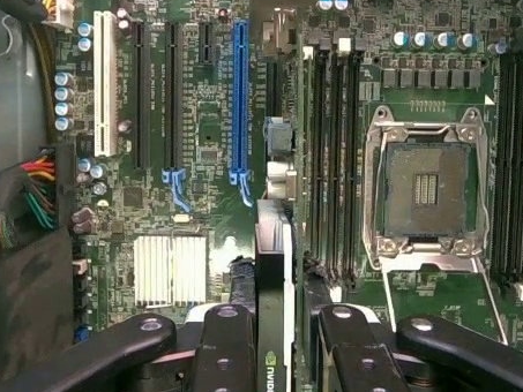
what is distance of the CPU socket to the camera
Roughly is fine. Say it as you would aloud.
Two hundred eighty-one millimetres

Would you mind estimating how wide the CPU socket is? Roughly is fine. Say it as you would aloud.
Seventy-five millimetres

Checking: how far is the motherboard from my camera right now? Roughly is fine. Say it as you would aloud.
Two hundred seventy-six millimetres

